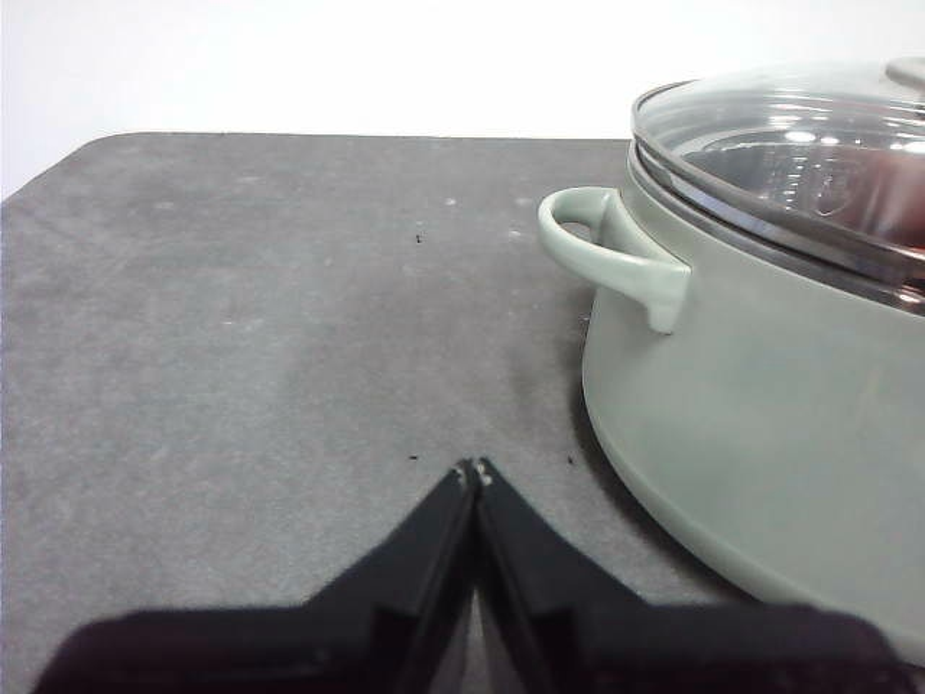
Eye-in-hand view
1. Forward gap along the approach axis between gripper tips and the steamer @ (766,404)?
60 mm.
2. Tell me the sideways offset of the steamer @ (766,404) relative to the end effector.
Right: 86 mm.
